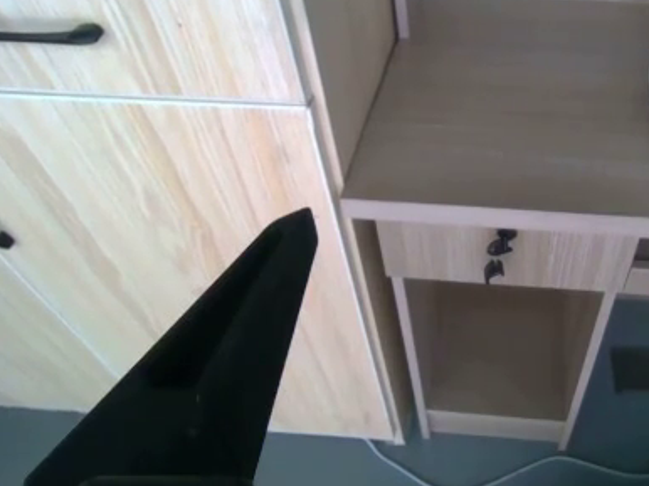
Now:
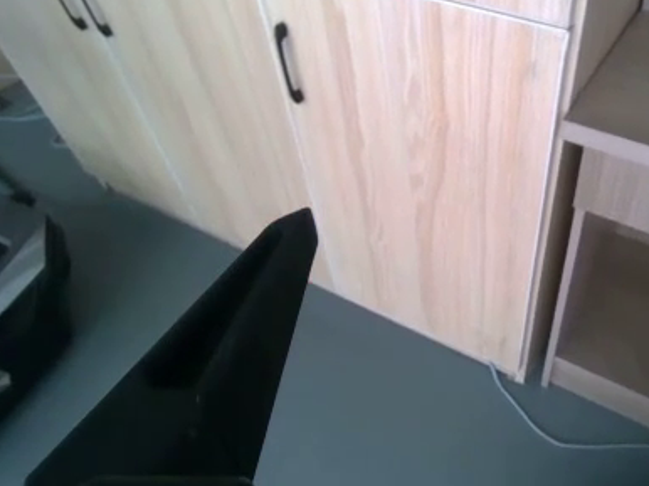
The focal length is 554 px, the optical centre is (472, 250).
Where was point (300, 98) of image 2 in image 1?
[8, 242]
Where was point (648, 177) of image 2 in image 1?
[453, 234]
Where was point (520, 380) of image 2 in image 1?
[400, 442]
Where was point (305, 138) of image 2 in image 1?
[38, 281]
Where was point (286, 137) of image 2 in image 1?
[14, 285]
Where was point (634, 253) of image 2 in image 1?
hidden
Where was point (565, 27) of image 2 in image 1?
[303, 103]
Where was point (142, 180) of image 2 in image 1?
out of view
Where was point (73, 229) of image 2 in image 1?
out of view
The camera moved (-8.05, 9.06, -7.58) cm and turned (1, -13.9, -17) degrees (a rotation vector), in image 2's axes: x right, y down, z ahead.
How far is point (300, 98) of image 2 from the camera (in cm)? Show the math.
Same point in image 1: (8, 242)
Lens distortion: small
Corrected for the turn = (8, 242) rotated by (-1, 13.9, 17) degrees = (217, 154)
Shift in x = 217 - 300 = -83 px
Pixels from centre = 217 - 472 = -255 px
Depth = (focal length * move right - pixels from centre * move ahead) / shift = (554 * (-8.05) - (-255) * (-7.58)) / (-83) = (-4459.7 - 1932.9) / (-83) = -6392.6 / (-83) = 77.0 cm
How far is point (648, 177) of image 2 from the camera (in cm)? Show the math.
Same point in image 1: (453, 234)
Lens distortion: small
Corrected for the turn = (453, 234) rotated by (-1, 13.9, 17) degrees = (591, 259)
Shift in y = 259 - 177 = 82 px
Pixels from centre = 259 - 250 = 9 px
Depth = (focal length * move down - pixels from centre * move ahead) / shift = (554 * 9.06 - 9 * (-7.58)) / 82 = (5019.24 - (-68.22)) / 82 = 5087.46 / 82 = 62.0 cm
